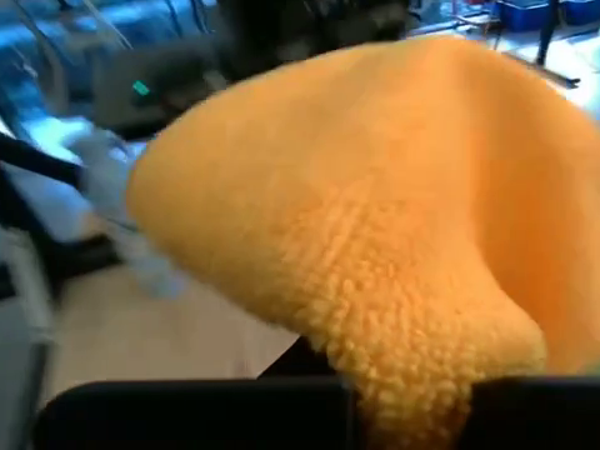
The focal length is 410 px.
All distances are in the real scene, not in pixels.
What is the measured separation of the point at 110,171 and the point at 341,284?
450 mm

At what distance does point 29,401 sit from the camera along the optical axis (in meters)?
0.486

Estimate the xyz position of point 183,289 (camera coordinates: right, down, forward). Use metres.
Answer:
(-0.162, 0.090, 0.585)

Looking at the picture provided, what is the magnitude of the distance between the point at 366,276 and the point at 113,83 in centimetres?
120.1

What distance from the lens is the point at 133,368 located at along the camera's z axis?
1.631 feet

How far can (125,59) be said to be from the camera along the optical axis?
1237 millimetres

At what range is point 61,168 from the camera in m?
0.534

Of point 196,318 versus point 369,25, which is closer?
point 369,25

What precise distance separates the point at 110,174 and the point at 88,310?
22.9cm

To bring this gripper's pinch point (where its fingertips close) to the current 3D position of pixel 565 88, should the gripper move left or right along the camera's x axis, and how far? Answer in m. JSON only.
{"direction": "right", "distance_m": 1.846}

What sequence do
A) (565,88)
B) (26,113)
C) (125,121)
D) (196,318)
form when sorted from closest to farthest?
(196,318), (125,121), (565,88), (26,113)

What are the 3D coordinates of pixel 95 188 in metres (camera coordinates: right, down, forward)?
(-0.222, -0.040, 0.462)

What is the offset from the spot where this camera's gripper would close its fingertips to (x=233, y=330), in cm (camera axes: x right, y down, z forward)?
(-10.3, 11.3, 40.7)

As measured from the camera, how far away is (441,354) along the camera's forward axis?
0.059 metres

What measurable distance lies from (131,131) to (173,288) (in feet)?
1.644

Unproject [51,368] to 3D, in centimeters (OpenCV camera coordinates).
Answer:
(-30.0, 17.4, 51.6)

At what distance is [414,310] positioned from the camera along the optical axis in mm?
64

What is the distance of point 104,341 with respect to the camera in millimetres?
535

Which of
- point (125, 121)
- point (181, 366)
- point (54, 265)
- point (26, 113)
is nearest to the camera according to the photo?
point (181, 366)

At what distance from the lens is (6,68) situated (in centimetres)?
278.3

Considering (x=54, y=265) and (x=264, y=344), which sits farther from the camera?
(x=54, y=265)

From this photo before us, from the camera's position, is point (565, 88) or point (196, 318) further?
point (565, 88)

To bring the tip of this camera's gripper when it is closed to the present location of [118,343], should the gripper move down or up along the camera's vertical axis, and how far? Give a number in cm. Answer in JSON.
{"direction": "down", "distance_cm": 13.0}

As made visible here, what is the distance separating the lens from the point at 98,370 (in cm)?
50.3

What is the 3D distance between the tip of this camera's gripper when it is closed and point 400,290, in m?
0.043

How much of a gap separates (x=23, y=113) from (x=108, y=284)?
116.88 inches

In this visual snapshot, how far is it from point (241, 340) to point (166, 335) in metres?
0.101
